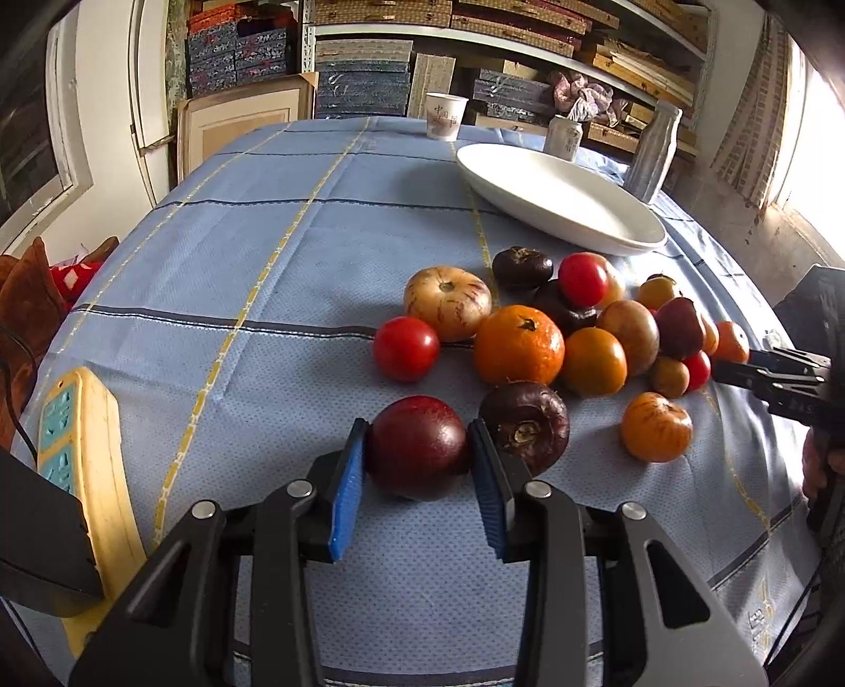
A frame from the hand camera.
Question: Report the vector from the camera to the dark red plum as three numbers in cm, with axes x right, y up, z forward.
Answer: [0.0, -3.1, 9.9]

